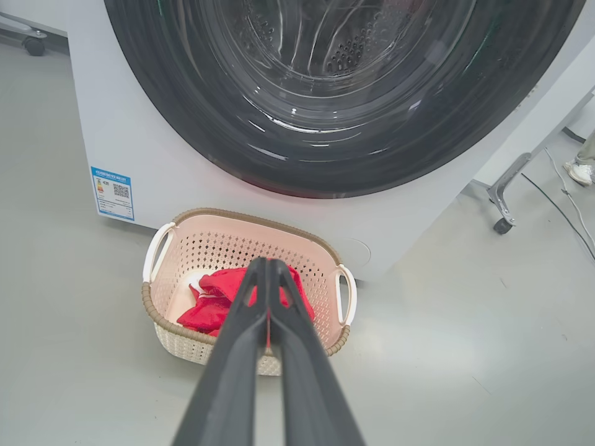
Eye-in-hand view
From the camera, how far is the basket at [242, 233]?
Answer:
The depth is 50.4 centimeters.
Find the depth of pixel [424, 25].
Answer:
That's 34.2 centimeters.
Compare pixel [154, 132] with pixel [163, 344]: which one is closer to the camera?
Answer:
Pixel [163, 344], it seems.
Where along the depth axis is pixel [505, 222], counting from the camera?
Answer:
That's 103.8 centimeters.
How far is pixel [502, 163] from where the picture was taken?
Answer:
I'd say 106.4 centimeters.
